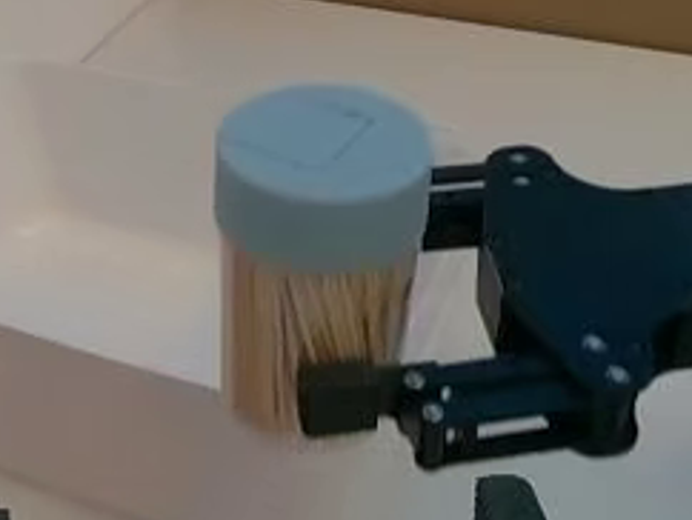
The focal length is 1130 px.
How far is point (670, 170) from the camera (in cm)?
71.3
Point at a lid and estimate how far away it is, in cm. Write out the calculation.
Pixel: (318, 164)
Edge pixels: (215, 178), (430, 178)
Size in pixels = 430 − 215 = 215 px
Real size ≈ 4.7 cm
Depth = focal length × real size ÷ size in pixels = 1130 × 4.7 ÷ 215 = 24.7 cm
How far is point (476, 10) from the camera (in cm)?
88.7
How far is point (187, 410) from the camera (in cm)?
44.0
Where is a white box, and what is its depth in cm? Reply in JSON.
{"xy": [7, 264], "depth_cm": 67.0}
